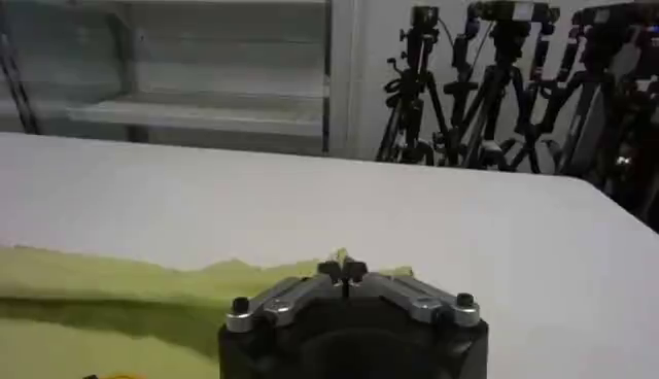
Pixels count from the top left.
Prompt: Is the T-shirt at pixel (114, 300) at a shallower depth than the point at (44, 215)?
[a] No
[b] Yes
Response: [b] Yes

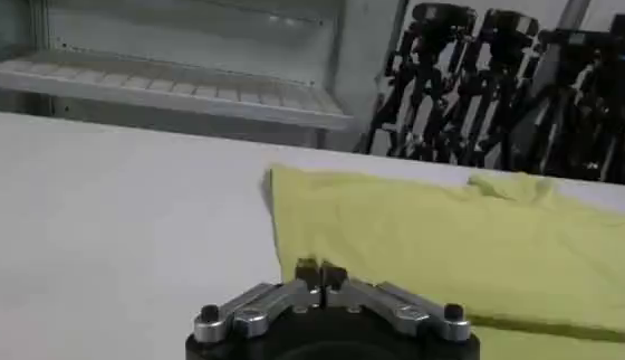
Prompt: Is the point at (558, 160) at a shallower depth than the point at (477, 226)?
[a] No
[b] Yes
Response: [a] No

